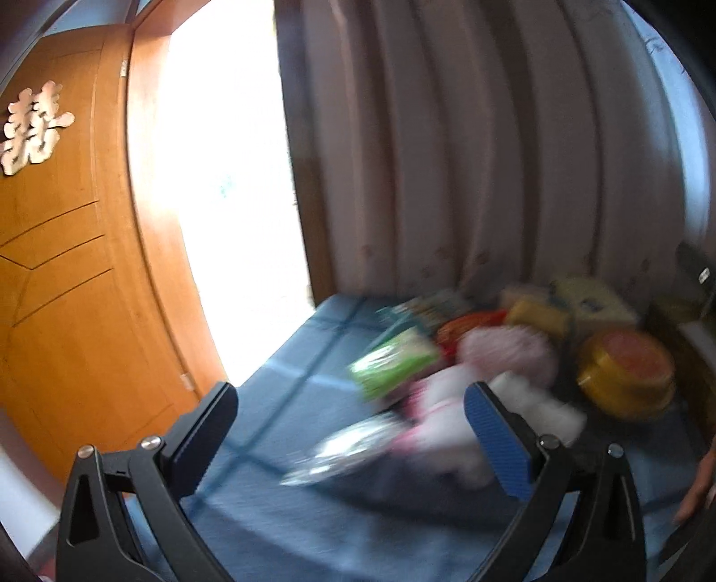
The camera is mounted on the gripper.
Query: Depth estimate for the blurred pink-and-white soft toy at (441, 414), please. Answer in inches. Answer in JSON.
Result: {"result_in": 5.7}
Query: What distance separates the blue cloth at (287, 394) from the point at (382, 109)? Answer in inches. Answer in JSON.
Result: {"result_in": 12.9}
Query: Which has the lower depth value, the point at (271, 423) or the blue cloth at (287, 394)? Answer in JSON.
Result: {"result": "point at (271, 423)"}
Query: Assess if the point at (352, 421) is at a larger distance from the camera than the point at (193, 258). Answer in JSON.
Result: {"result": false}
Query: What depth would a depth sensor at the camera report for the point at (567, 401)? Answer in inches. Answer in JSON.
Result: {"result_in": 6.7}
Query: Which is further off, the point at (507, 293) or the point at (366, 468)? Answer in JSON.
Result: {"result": "point at (507, 293)"}
